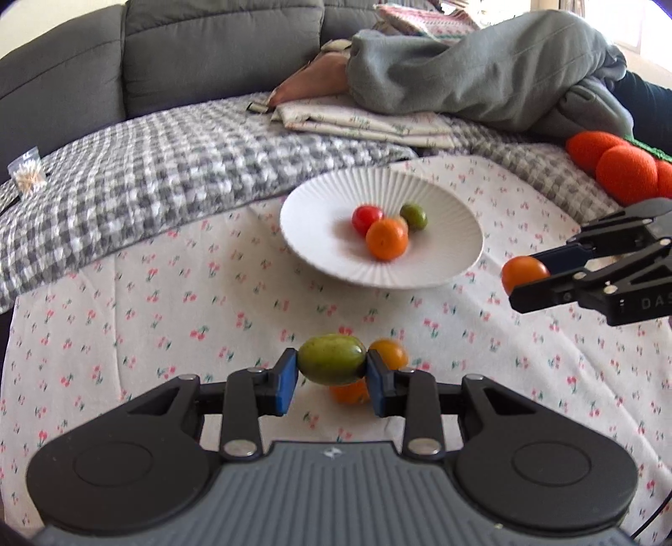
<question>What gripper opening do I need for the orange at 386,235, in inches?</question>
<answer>1.6</answer>
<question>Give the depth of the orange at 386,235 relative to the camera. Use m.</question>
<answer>0.302</answer>
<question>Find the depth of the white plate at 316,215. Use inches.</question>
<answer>13.5</answer>
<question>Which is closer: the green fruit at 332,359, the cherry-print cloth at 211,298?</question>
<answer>green fruit</answer>
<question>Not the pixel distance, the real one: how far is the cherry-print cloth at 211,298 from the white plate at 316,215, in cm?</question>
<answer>14.6</answer>
